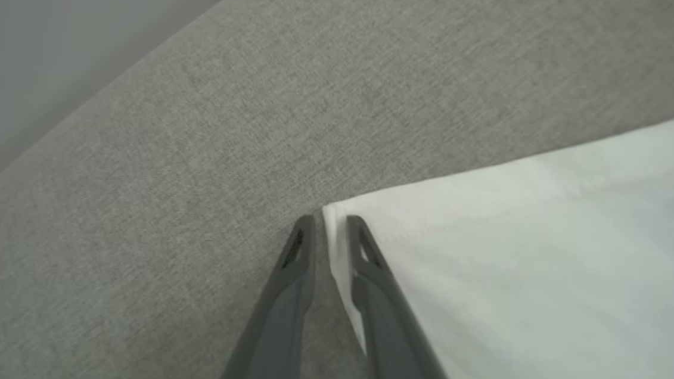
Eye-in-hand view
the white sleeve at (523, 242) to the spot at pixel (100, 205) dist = 0.15 m
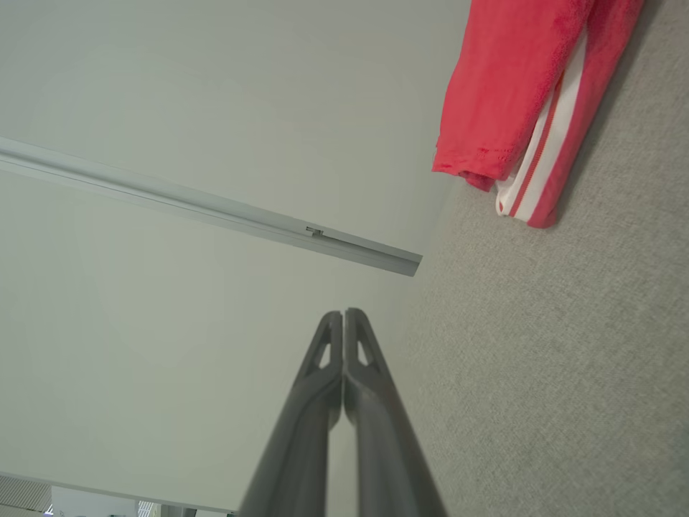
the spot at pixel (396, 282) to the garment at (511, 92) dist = 0.57 m
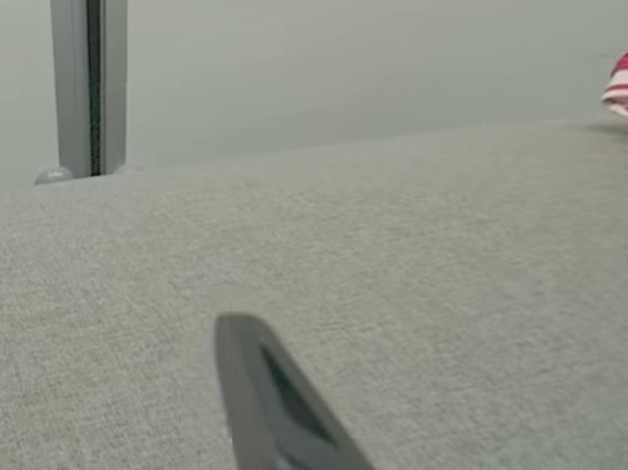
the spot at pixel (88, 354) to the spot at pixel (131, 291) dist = 0.04 m
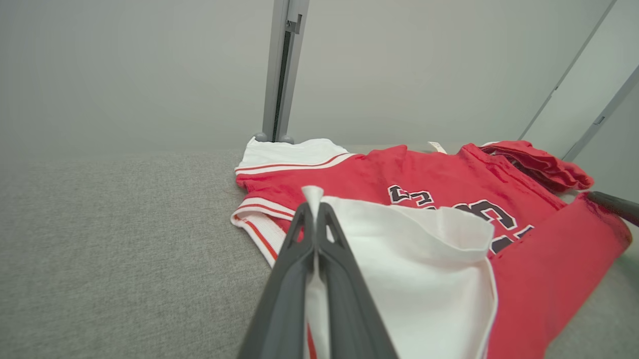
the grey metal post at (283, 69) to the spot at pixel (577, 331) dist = 0.60 m
